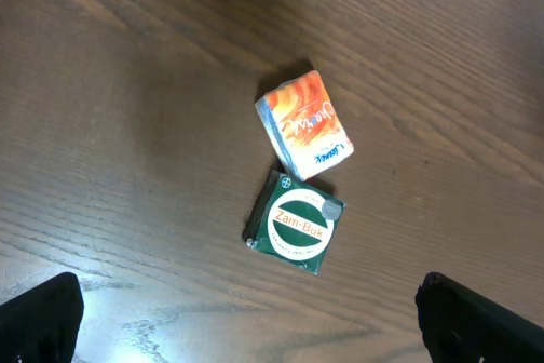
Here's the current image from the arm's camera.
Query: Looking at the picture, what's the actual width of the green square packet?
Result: 6.5 cm.
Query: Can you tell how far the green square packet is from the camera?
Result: 26.9 cm.
